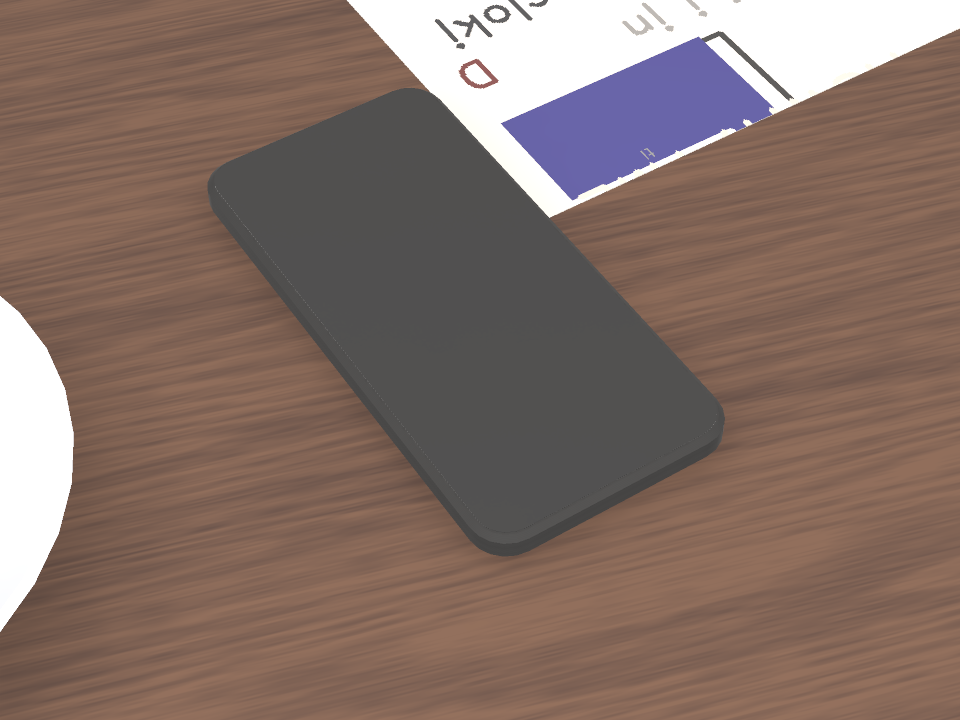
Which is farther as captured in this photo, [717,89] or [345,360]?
[717,89]

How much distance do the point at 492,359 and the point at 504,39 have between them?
5.00 inches

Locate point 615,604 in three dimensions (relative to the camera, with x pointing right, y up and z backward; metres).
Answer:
(0.031, -0.055, -0.475)

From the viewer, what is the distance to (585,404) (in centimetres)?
50.2

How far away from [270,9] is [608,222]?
0.419 ft

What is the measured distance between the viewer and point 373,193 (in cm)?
54.8

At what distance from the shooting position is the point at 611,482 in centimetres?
48.7

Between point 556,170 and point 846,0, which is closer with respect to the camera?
point 556,170

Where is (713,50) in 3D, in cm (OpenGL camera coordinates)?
(6.6, 8.8, -59.6)

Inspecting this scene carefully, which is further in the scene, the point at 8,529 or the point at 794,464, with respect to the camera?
the point at 794,464

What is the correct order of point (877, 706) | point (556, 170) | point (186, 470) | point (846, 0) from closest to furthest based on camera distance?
point (877, 706), point (186, 470), point (556, 170), point (846, 0)

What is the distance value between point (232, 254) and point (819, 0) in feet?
0.627

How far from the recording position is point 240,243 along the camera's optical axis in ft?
1.784

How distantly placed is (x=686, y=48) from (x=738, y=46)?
15 mm

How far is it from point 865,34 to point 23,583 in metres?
0.293

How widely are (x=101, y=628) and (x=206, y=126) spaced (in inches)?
6.43

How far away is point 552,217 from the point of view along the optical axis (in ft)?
1.817

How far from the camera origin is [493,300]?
1.718ft

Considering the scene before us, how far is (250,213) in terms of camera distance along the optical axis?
54.3 centimetres

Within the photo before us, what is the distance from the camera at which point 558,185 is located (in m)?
0.561

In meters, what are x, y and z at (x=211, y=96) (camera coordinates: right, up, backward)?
(-0.075, 0.073, -0.584)

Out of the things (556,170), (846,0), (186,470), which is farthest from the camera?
(846,0)

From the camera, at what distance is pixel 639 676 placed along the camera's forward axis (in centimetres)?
46.2
